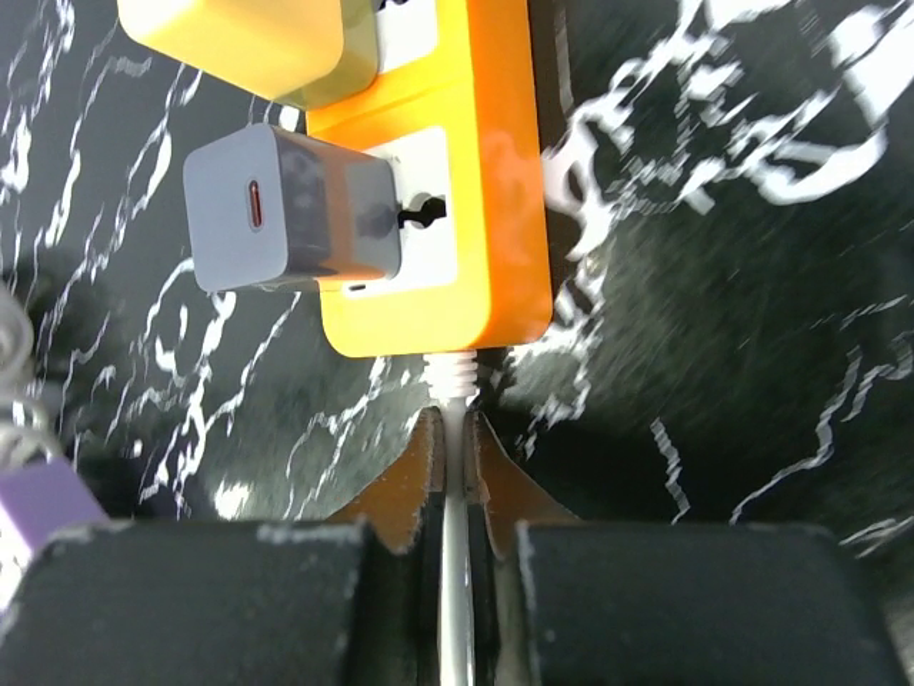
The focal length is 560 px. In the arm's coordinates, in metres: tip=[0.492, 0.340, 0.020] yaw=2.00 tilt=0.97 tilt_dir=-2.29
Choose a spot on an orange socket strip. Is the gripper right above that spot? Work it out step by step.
Orange socket strip: at (467, 92)
Spot straight below the gripper: (469, 418)
Offset right in the image ~ 0.021 m
Offset up in the image ~ 0.071 m
Image right, in the arm's axes = (cos(yaw), sin(yaw)) = (cos(2.00), sin(2.00)) = (-0.416, 0.909)
Image up, in the arm's axes = (-sin(yaw), cos(yaw)) = (-0.909, -0.416)
Move = offset right * image right + offset up * image up = 0.021 * (-0.416, 0.909) + 0.071 * (-0.909, -0.416) = (-0.073, -0.010) m
Goal = tip + move = (0.492, 0.340) + (-0.073, -0.010) = (0.419, 0.330) m
Distance to move = sqrt((-0.073)**2 + (-0.010)**2) = 0.074 m
Lined up (within 0.02 m)? 0.074 >= 0.02, so no
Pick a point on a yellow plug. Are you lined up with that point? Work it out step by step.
Yellow plug: at (300, 53)
Spot straight below the gripper: (469, 418)
Offset right in the image ~ -0.004 m
Offset up in the image ~ 0.076 m
Image right, in the arm's axes = (cos(yaw), sin(yaw)) = (cos(2.00), sin(2.00)) = (-0.416, 0.909)
Image up, in the arm's axes = (-sin(yaw), cos(yaw)) = (-0.909, -0.416)
Move = offset right * image right + offset up * image up = -0.004 * (-0.416, 0.909) + 0.076 * (-0.909, -0.416) = (-0.067, -0.035) m
Goal = tip + move = (0.492, 0.340) + (-0.067, -0.035) = (0.425, 0.305) m
Distance to move = sqrt((-0.067)**2 + (-0.035)**2) = 0.076 m
Lined up (within 0.02 m)? 0.076 >= 0.02, so no
